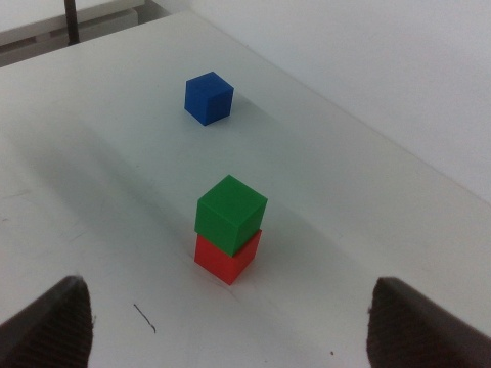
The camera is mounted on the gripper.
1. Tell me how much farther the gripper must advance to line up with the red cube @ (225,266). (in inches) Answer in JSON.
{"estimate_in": 12.8}
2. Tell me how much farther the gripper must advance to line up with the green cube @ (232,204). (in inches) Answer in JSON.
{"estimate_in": 12.3}
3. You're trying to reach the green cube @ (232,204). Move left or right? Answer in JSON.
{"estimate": "right"}
